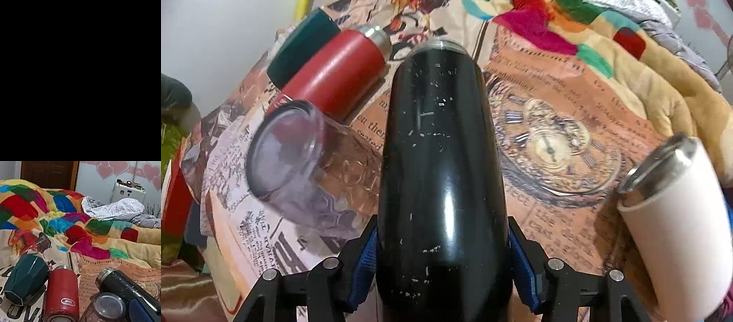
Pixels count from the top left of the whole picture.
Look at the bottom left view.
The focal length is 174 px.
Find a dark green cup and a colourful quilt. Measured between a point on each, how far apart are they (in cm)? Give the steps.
Dark green cup: pixel (26, 283), depth: about 30.5 cm
Colourful quilt: pixel (56, 216), depth: about 92.0 cm
Gap across the image: about 24.2 cm
Depth gap = 92.0 - 30.5 = 61.5 cm
Distance = sqrt(gap across the image^2 + depth gap^2) = sqrt(24.2^2 + 61.5^2) = 66.1 cm
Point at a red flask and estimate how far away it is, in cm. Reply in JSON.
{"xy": [61, 301], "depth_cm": 26.8}
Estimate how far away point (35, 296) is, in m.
0.34
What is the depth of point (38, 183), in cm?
271.5
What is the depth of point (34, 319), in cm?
29.8
